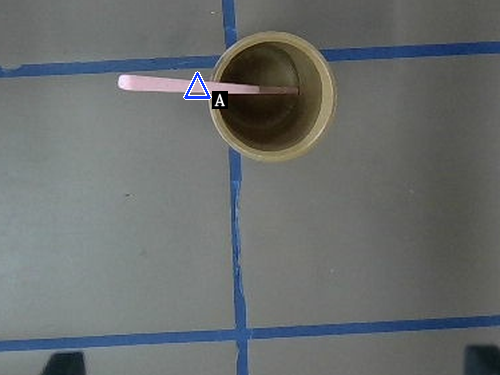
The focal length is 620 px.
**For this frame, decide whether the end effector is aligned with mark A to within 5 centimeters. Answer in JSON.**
{"value": false}

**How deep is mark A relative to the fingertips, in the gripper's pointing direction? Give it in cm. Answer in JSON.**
{"value_cm": 21.5}

